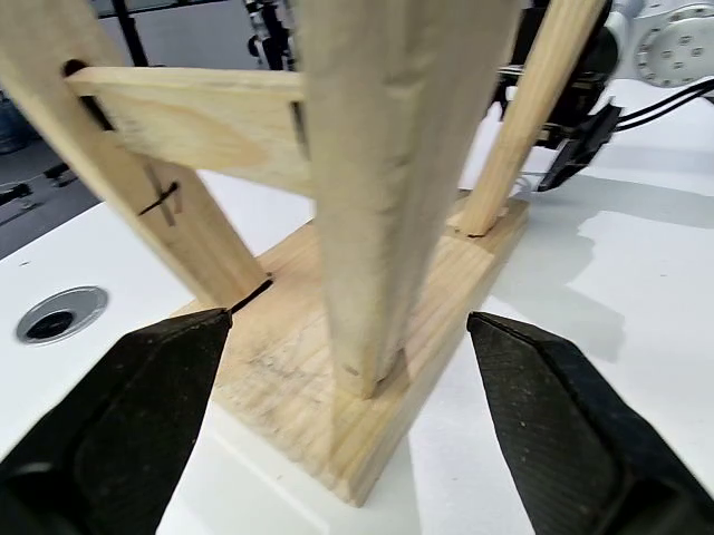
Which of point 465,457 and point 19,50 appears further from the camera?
point 465,457

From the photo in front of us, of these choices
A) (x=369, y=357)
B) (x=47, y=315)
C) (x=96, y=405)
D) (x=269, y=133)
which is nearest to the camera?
(x=96, y=405)

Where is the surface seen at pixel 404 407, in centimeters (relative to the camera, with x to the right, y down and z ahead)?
(2.1, 5.2, 15.3)

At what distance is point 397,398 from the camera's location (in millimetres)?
150

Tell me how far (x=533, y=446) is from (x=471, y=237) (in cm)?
19.3

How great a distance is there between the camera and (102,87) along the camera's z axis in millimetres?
112

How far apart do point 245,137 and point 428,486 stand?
151 millimetres

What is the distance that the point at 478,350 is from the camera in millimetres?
92

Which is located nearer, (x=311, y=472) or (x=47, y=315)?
(x=311, y=472)

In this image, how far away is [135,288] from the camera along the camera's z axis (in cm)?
26.2

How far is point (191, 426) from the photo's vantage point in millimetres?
76

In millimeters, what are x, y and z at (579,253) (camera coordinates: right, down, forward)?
(169, -30, 258)

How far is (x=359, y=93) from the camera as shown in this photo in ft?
0.196

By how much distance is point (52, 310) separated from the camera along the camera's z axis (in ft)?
0.817

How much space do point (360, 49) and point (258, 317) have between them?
0.162m

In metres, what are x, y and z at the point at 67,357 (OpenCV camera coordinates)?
(-0.183, 0.041, 0.214)

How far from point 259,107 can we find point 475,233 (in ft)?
0.605

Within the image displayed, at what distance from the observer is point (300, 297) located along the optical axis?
0.205 meters

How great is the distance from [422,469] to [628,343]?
142mm

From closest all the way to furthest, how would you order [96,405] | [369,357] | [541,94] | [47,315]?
[96,405] < [369,357] < [541,94] < [47,315]

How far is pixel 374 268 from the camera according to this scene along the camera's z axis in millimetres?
91

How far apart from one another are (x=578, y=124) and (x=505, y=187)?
0.235 ft

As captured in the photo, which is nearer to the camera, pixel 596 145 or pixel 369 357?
pixel 369 357
